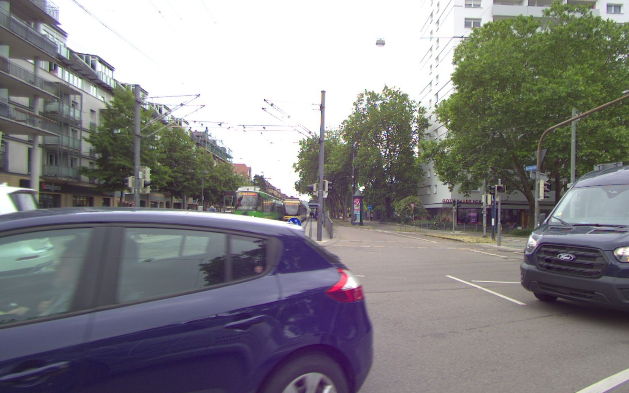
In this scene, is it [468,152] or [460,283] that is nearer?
[460,283]

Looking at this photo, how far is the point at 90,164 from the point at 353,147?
38.7 meters

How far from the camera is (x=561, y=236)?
5.54m

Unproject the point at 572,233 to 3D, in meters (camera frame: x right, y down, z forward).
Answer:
(3.93, 0.55, 5.51)

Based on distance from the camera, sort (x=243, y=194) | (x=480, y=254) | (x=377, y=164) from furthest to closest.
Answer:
(x=377, y=164) → (x=243, y=194) → (x=480, y=254)

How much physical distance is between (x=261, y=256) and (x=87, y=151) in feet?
153

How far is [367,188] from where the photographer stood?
5839 cm

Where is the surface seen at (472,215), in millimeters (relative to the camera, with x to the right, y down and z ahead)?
(24102, 2735, 55779)

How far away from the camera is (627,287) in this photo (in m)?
4.72

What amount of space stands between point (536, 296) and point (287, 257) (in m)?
6.06

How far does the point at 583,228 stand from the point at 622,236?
76 centimetres

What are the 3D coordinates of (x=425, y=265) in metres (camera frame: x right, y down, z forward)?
(3.17, 1.89, 10.50)

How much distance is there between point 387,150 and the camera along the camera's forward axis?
5949cm

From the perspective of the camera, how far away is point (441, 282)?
792 cm

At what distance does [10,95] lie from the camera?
103 feet

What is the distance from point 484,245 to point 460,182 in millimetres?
25670

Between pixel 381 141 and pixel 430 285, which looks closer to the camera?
pixel 430 285

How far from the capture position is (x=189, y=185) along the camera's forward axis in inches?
2199

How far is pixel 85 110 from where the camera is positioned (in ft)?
136

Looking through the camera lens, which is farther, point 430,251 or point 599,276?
point 430,251

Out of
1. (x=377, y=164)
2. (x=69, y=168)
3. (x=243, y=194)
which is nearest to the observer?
(x=243, y=194)

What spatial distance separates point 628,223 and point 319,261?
16.6 feet

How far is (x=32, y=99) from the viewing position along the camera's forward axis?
1134 inches
